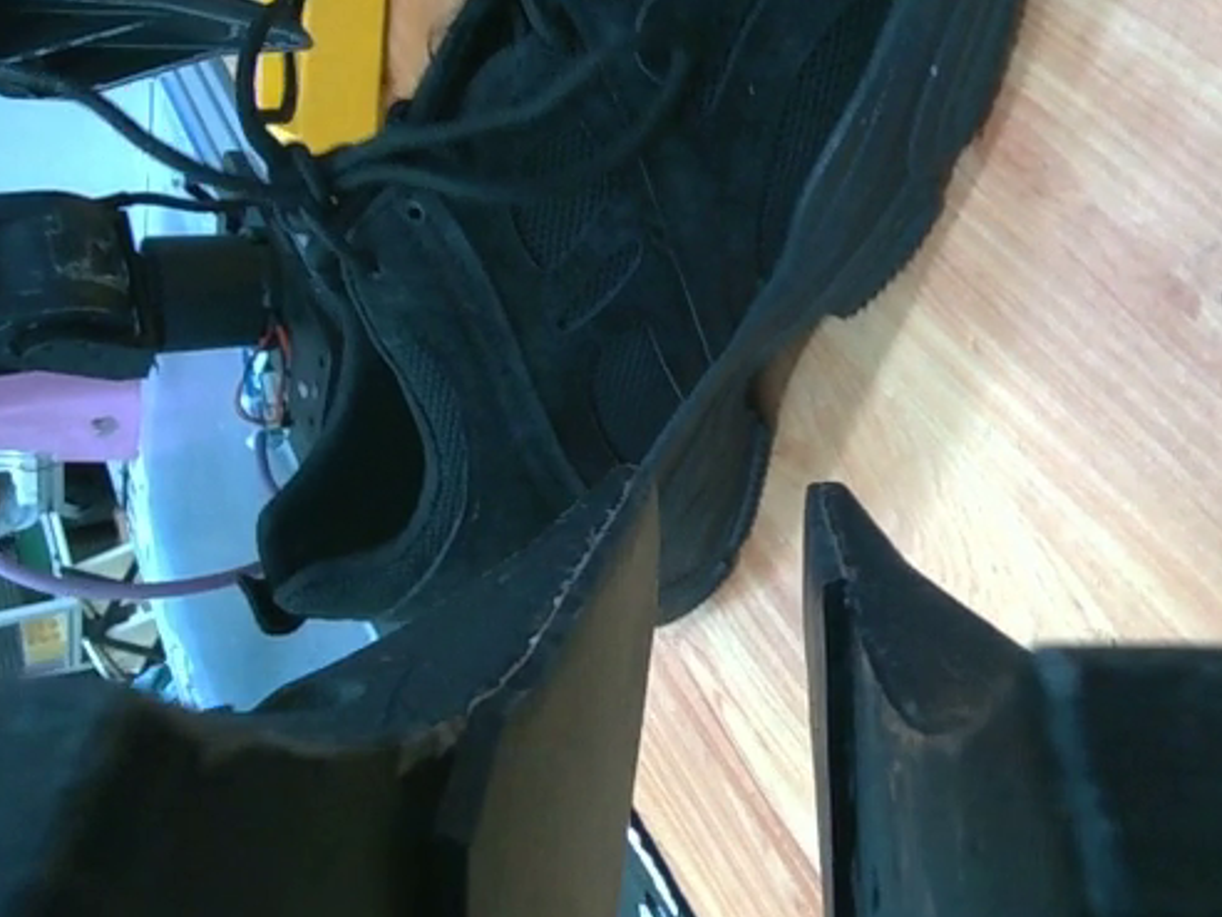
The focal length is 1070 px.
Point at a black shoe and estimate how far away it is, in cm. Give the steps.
Pixel: (644, 185)
Opposite edges: (432, 59), (856, 309)
Span in the image = √((856 − 432)² + (309 − 59)²) = 492 px
Physical span ≈ 10.7 cm
Distance = focal length × physical span ÷ span in the image = 1070 × 10.7 ÷ 492 = 23.3 cm
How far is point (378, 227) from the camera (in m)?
0.221
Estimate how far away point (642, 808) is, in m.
0.362
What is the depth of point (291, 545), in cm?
27.1
